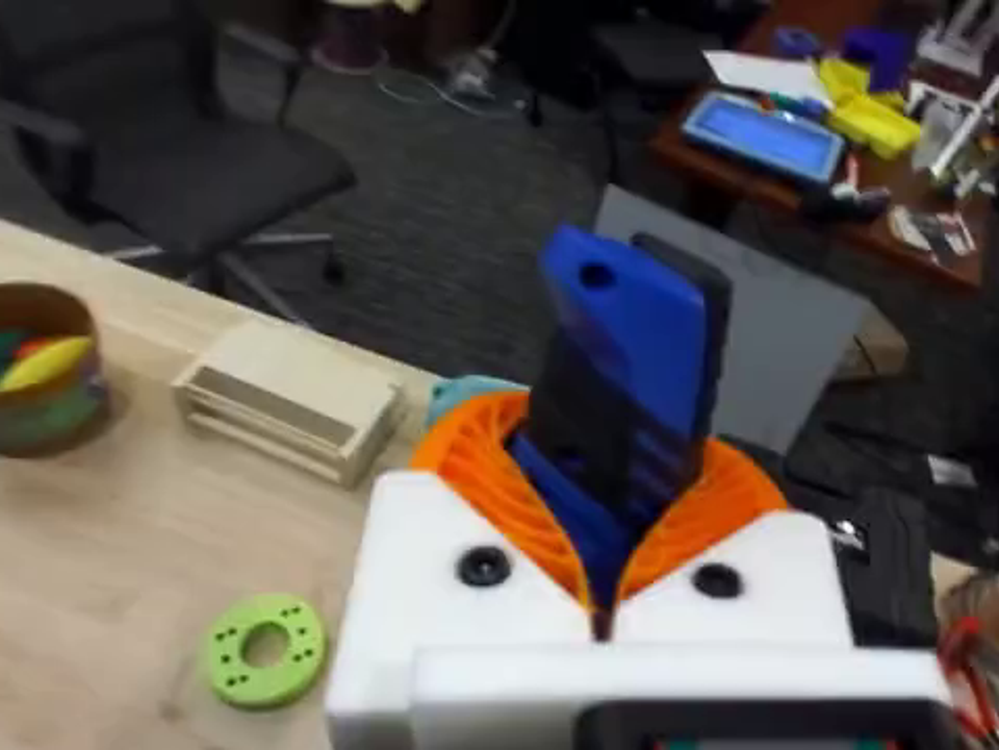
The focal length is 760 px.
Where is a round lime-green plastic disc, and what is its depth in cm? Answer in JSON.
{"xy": [252, 686], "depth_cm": 58.0}
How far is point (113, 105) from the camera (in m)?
1.64
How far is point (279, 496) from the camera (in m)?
0.71
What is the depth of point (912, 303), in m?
2.81
